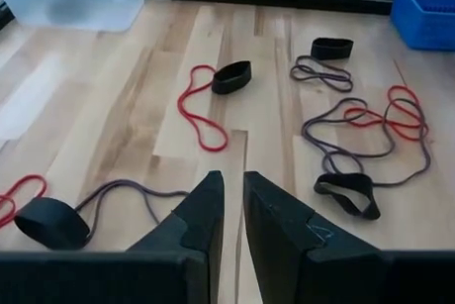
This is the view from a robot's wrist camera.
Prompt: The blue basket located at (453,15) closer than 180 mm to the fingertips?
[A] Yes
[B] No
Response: [B] No

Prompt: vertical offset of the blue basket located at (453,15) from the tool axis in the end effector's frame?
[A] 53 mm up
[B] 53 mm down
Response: [A] 53 mm up

